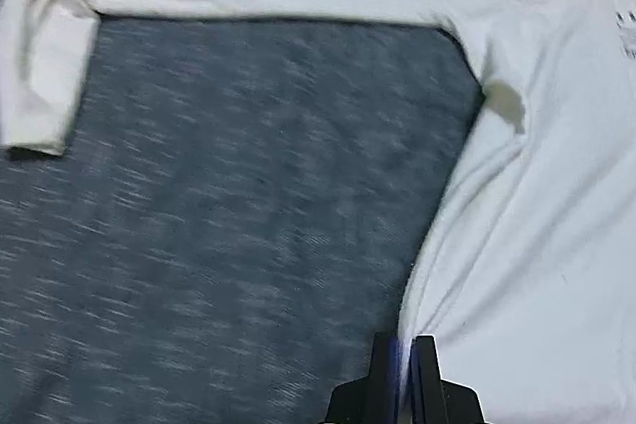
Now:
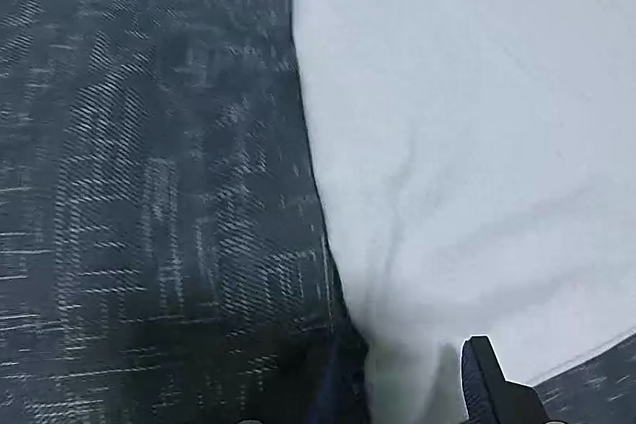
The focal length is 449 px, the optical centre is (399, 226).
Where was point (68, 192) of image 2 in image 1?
out of view
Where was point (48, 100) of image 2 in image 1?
[227, 390]
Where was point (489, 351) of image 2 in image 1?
on the gripper
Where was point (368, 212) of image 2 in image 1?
out of view
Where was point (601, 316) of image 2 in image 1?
out of view
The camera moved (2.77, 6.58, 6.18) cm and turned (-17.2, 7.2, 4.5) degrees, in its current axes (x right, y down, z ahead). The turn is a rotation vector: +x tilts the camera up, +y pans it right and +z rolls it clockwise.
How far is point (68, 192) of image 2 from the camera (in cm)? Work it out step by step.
In image 1: out of view, so can't triangulate
Estimated depth ≈ 10.9 cm
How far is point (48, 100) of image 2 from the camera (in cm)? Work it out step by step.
In image 1: (227, 390)
Lens distortion: too large to triangulate
Estimated depth ≈ 11.1 cm
